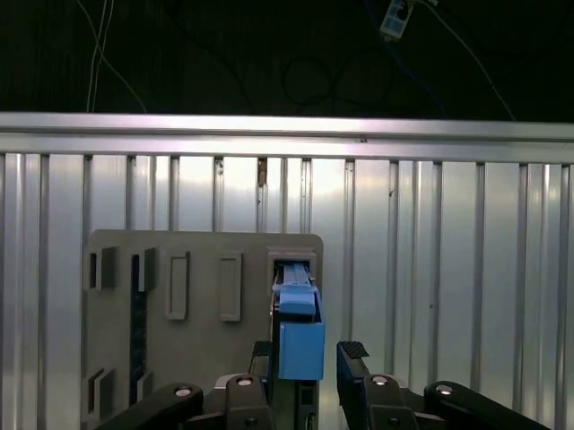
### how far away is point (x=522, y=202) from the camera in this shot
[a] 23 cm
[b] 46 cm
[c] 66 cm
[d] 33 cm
[d]

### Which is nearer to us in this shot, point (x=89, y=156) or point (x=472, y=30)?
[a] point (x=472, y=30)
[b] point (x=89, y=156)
[b]

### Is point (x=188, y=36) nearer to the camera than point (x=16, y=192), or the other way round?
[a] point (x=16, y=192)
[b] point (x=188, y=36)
[a]

